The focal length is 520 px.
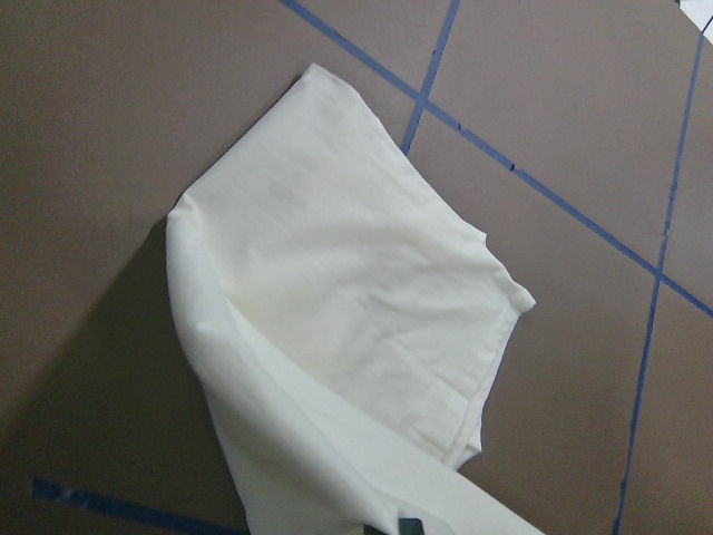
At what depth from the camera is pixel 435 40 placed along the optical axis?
509 millimetres

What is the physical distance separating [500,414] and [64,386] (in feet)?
1.231

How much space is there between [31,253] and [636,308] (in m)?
0.622

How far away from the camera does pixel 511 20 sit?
22.45 inches

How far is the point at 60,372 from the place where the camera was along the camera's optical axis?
33.0 centimetres

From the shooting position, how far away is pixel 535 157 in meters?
0.566

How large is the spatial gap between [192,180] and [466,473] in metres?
0.349

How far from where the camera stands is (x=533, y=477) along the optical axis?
51.4cm

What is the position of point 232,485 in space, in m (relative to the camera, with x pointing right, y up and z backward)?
(-0.090, -0.155, -0.374)

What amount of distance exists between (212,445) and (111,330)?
107 mm

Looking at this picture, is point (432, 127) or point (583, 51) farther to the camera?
point (583, 51)

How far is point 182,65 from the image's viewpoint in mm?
388

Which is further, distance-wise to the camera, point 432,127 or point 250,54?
point 432,127

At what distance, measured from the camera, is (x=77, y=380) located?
1.096 ft

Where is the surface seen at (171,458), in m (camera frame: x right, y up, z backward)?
(-0.128, -0.129, -0.356)

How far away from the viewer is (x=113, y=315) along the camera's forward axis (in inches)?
13.71

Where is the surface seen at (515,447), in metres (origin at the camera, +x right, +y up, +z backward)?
(0.155, -0.173, -0.507)

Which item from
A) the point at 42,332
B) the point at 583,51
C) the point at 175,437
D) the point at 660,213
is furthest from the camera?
the point at 660,213

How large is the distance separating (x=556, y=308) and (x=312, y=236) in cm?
29.1

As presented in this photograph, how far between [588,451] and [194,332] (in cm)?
45.9

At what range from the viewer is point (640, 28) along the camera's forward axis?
2.273ft

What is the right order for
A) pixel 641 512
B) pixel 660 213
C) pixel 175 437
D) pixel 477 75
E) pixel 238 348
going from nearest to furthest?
pixel 238 348, pixel 175 437, pixel 477 75, pixel 641 512, pixel 660 213

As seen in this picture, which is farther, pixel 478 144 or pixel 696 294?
pixel 696 294
